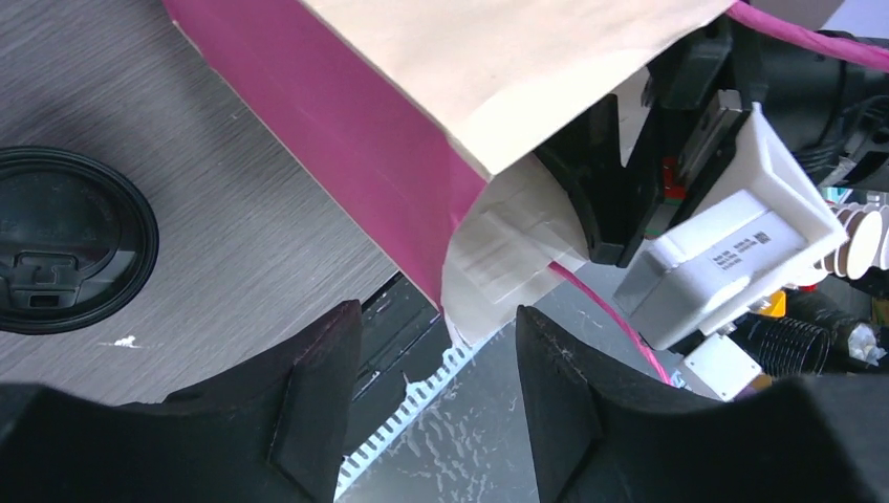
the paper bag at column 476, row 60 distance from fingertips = 8 centimeters
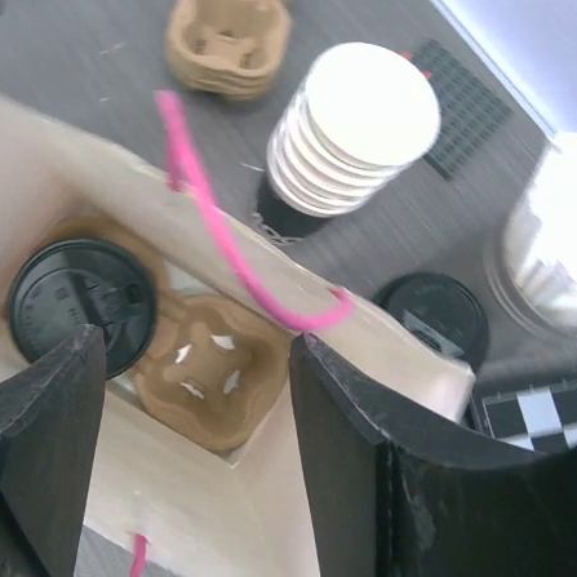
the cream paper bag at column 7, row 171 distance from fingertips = 15 centimeters
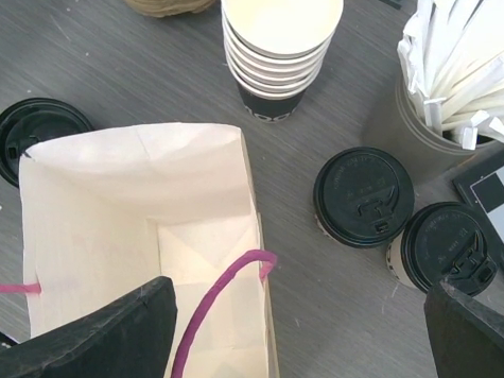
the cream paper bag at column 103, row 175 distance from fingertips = 18 centimeters
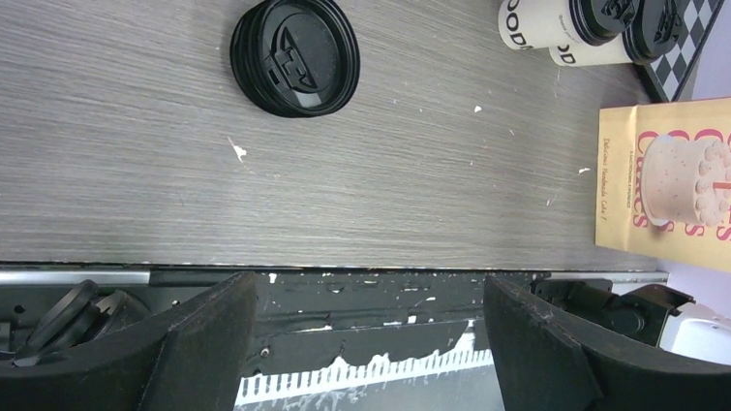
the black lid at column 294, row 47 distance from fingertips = 24 centimeters
